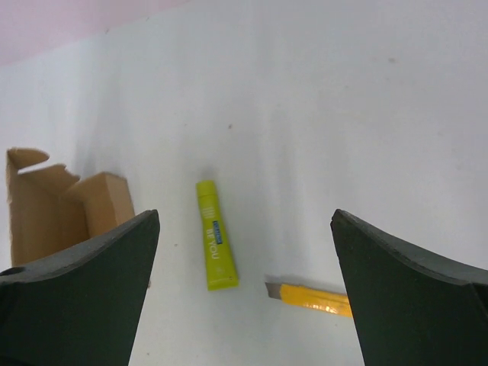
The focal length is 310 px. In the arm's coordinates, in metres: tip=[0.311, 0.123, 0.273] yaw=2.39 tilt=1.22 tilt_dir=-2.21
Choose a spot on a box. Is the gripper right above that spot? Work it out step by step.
Box: pixel (59, 210)
Where the gripper would land: (302, 252)
Error right in the image ≈ -0.326 m
Error up in the image ≈ 0.062 m
Image right, in the arm's axes = (cos(yaw), sin(yaw)) = (cos(2.39), sin(2.39)) = (-0.731, 0.683)
Image up, in the arm's axes = (-sin(yaw), cos(yaw)) = (-0.683, -0.731)
Move = error right × image right + error up × image up = -0.326 × (-0.731, 0.683) + 0.062 × (-0.683, -0.731) = (0.196, -0.268) m
New position = tip + move = (0.311, 0.123) + (0.196, -0.268) = (0.507, -0.145) m
Length of the move = √(0.196² + (-0.268)²) = 0.332 m
Lined up (within 0.02 m)? 0.332 ≥ 0.02, so no
